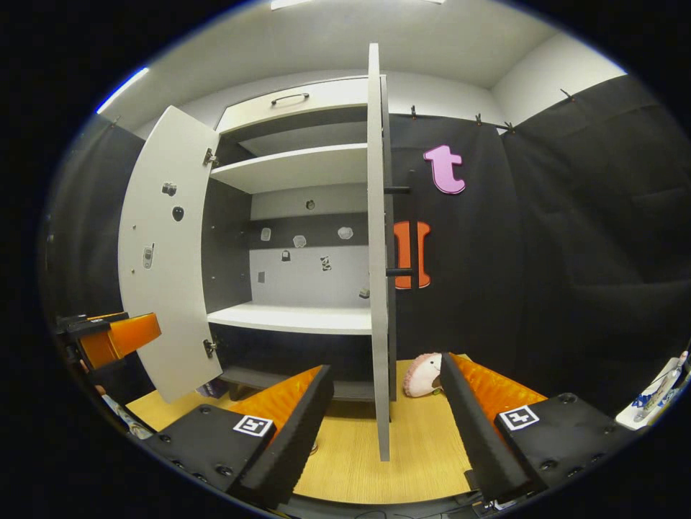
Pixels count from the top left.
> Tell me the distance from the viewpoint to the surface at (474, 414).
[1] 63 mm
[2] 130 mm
[1]
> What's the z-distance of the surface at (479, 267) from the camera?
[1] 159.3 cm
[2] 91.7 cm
[2]
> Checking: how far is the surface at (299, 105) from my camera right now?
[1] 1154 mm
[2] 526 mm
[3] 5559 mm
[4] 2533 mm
[2]
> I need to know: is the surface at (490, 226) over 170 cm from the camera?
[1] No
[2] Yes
[1]
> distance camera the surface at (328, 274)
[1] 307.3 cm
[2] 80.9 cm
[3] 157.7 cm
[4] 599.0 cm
[2]
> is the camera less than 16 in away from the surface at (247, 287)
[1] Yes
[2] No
[2]
